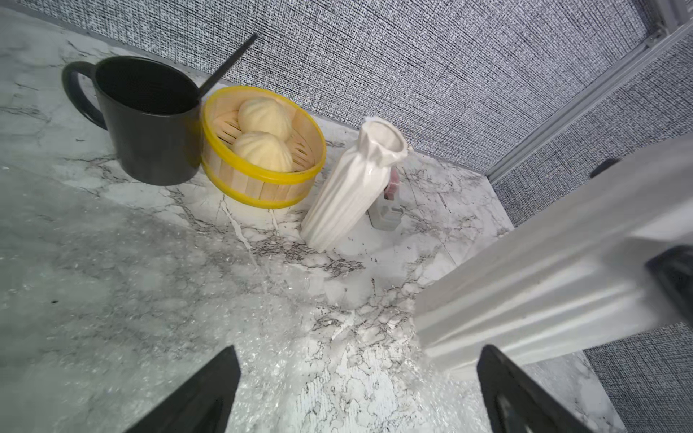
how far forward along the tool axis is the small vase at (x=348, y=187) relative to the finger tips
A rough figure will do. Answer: 18 centimetres.
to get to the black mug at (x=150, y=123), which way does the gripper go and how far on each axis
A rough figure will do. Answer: 19 centimetres left; 6 centimetres up; 17 centimetres forward.
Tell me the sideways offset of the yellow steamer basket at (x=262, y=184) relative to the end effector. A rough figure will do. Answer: 11 centimetres left.
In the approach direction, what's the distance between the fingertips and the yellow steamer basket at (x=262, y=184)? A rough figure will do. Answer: 22 centimetres.
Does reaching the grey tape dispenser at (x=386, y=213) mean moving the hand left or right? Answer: Right.
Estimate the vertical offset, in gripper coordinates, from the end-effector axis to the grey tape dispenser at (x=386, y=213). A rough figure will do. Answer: 9 centimetres down.
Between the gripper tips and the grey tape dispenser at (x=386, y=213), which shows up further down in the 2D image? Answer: The gripper tips.
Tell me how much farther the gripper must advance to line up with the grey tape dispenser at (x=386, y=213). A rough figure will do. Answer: 30 centimetres.
